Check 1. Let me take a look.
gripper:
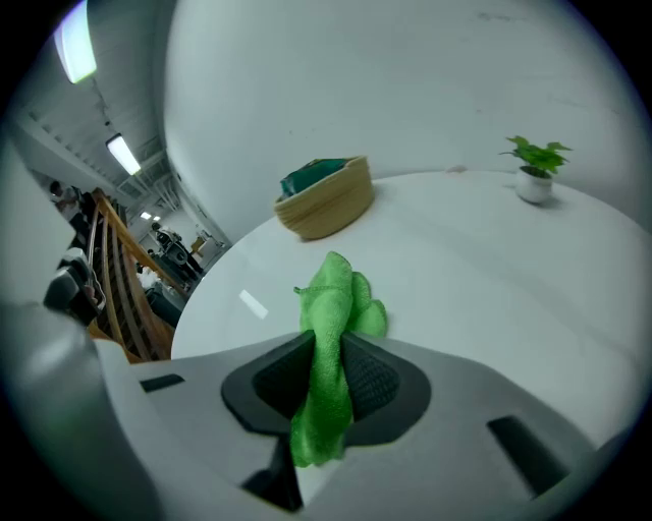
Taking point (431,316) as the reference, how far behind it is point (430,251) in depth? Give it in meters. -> roughly 0.045 m
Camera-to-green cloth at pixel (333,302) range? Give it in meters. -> roughly 0.114 m
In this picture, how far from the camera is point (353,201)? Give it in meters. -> roughly 0.254 m
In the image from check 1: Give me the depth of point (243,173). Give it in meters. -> roughly 0.781 m
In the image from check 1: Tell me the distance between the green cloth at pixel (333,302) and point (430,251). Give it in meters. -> roughly 0.126 m
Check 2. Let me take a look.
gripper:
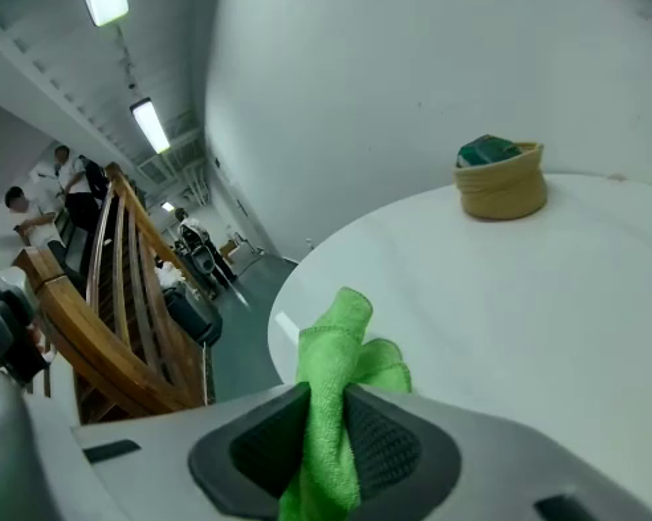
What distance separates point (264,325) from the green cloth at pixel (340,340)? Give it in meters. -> roughly 1.904 m
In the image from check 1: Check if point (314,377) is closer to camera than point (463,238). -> yes
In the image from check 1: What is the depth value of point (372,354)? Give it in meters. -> roughly 0.069 m
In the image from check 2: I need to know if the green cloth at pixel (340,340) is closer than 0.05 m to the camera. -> no
